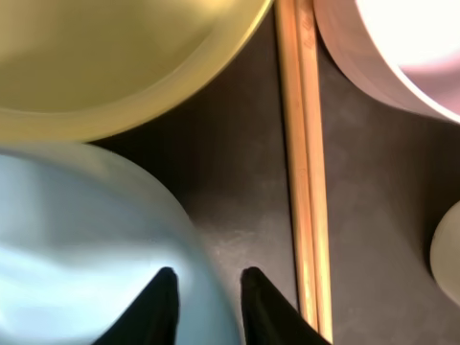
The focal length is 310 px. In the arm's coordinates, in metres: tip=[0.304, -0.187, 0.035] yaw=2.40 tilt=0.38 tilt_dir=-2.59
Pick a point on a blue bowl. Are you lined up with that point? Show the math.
Blue bowl: at (23, 250)
Where the gripper would land: (194, 245)
Gap right in the picture ~ -0.067 m
Gap up in the picture ~ 0.001 m
Picture right, in the arm's axes = (cos(yaw), sin(yaw)) = (cos(2.40), sin(2.40)) = (-0.737, 0.675)
Picture up, in the arm's axes = (-sin(yaw), cos(yaw)) = (-0.675, -0.737)
Move = gap right * picture right + gap up * picture up = -0.067 * (-0.737, 0.675) + 0.001 * (-0.675, -0.737) = (0.049, -0.046) m
New position = tip + move = (0.304, -0.187) + (0.049, -0.046) = (0.353, -0.233) m
Distance to move = sqrt(0.049**2 + (-0.046)**2) = 0.067 m
Lined up (within 0.02 m)? 0.067 >= 0.02, so no
